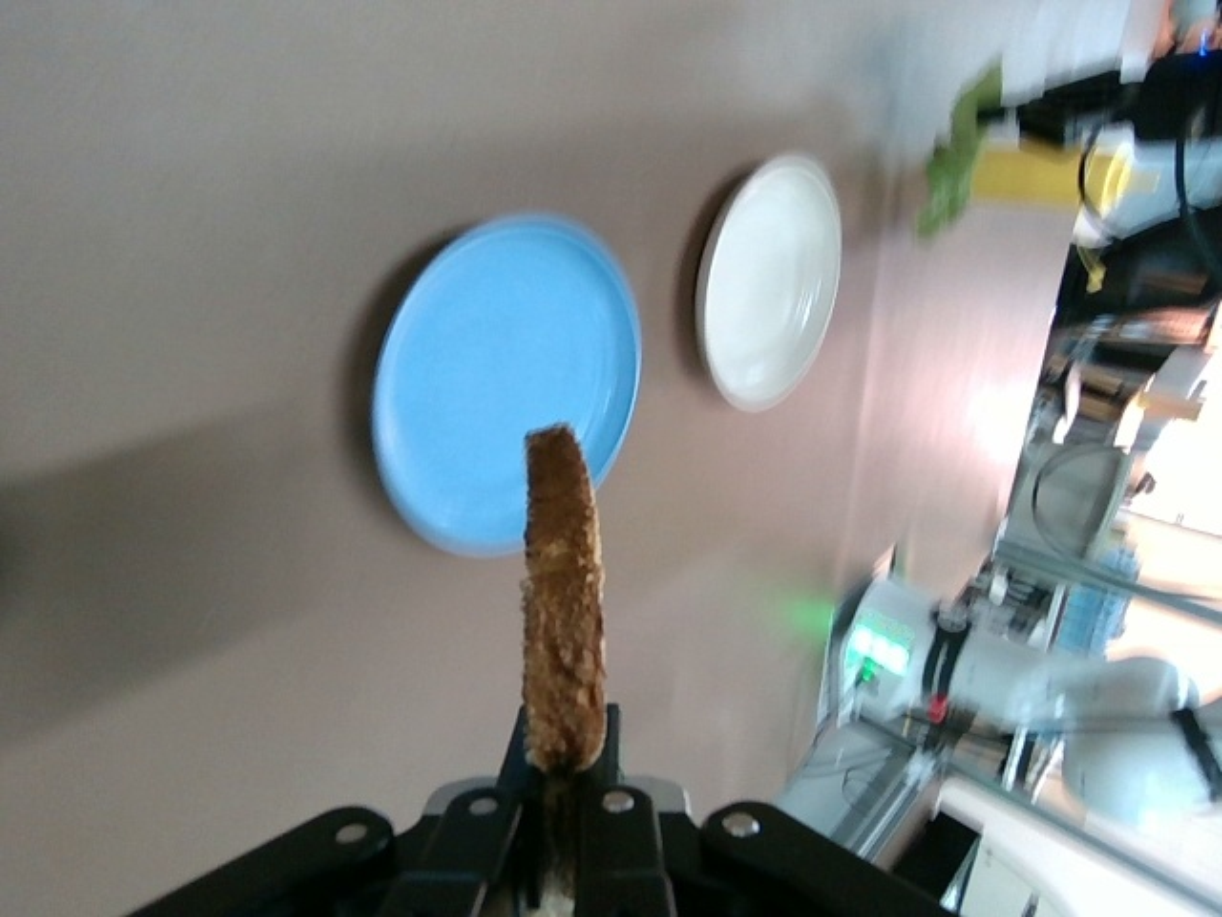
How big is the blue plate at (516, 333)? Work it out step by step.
Physical size ≈ 20.5 cm
Edges: (505, 218), (505, 553)
Size in pixels = 553 - 218 = 335 px
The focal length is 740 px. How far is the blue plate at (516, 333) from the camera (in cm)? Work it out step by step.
Distance = focal length * physical size / size in pixels = 740 * 20.5 / 335 = 45.3 cm
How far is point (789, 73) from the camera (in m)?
0.595
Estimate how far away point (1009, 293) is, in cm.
118.9
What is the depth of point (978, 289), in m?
1.073
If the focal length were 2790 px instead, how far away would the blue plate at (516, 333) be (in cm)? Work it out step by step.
Distance = focal length * physical size / size in pixels = 2790 * 20.5 / 335 = 170.7 cm
